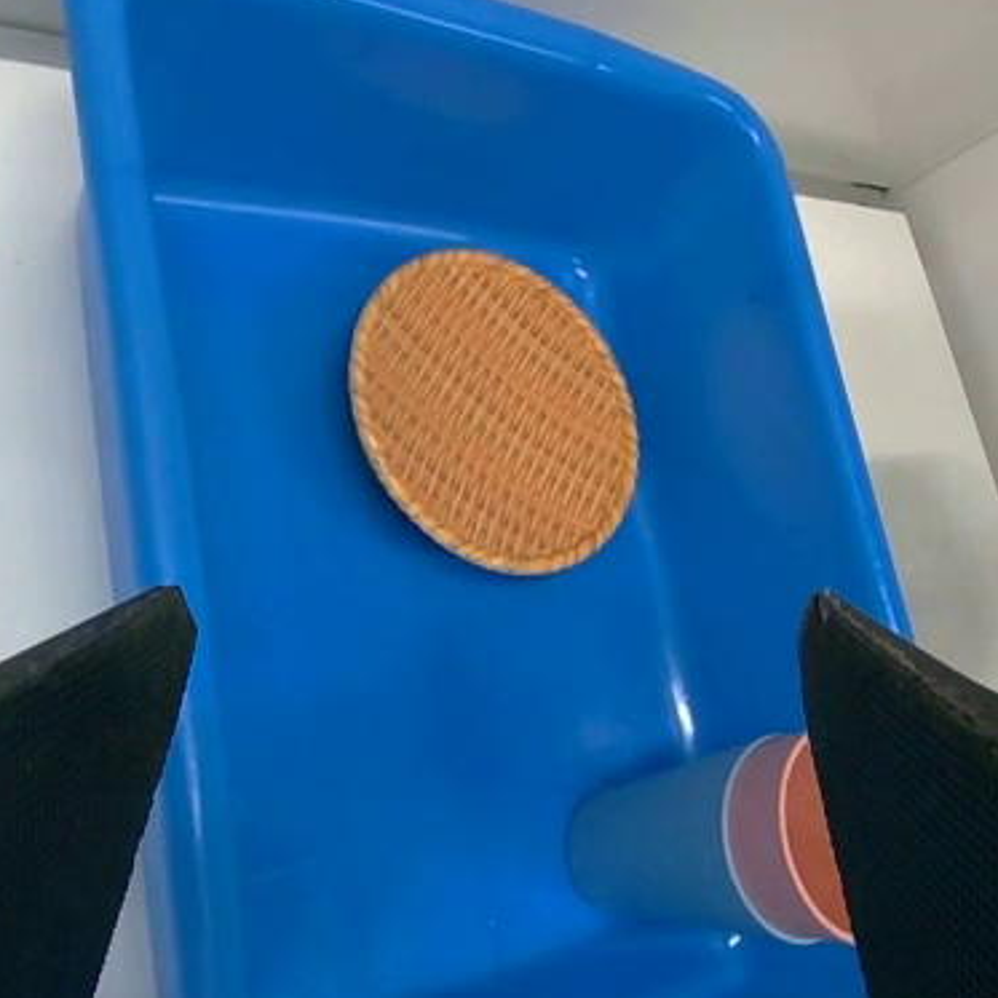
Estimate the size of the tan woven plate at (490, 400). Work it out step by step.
True size ≈ 17.4 cm
Edges: (399, 272), (588, 554)
Apparent size = √((588 − 399)² + (554 − 272)²) = 339 px
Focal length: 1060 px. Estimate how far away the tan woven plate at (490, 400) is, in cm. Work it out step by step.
Depth = focal length × true size ÷ apparent size = 1060 × 17.4 ÷ 339 = 54.4 cm
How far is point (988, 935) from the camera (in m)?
0.085
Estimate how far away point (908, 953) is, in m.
0.102
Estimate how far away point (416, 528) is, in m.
0.541
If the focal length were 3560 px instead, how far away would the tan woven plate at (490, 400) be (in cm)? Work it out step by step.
Depth = focal length × true size ÷ apparent size = 3560 × 17.4 ÷ 339 = 182.7 cm
